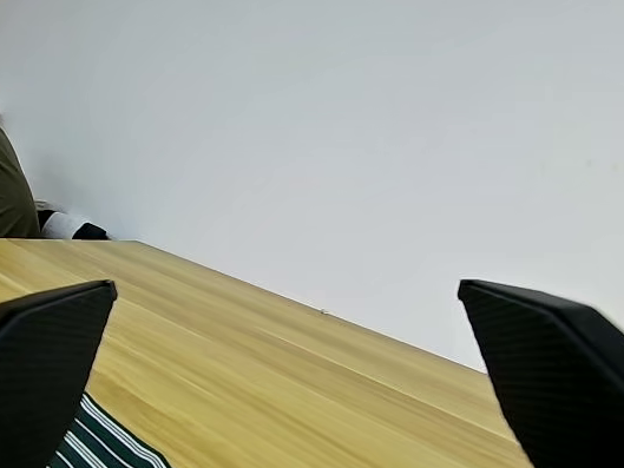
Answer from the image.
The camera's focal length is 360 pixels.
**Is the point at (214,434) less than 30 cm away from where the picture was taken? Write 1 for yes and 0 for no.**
0

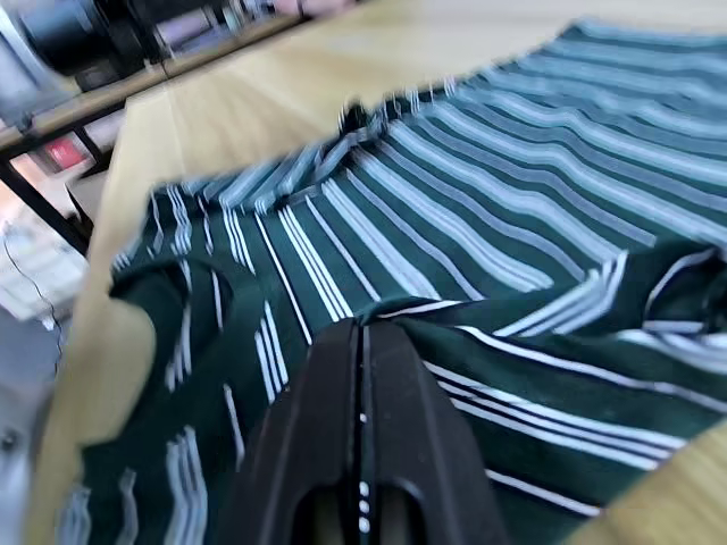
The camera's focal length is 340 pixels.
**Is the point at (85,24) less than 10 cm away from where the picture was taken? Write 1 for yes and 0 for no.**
0

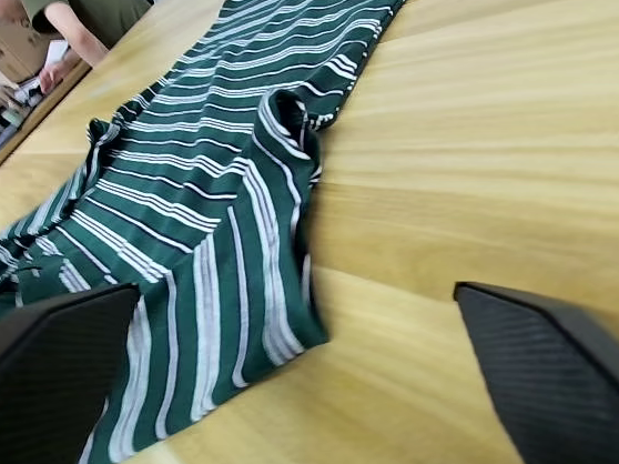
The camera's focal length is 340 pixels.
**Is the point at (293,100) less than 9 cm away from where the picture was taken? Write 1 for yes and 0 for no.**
0

